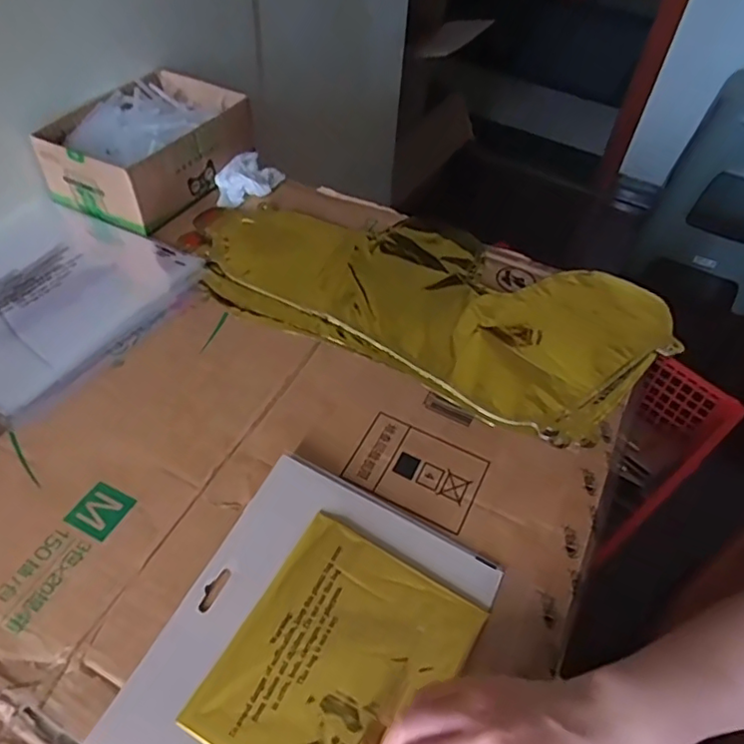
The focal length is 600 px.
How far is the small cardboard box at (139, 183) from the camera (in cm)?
62.1
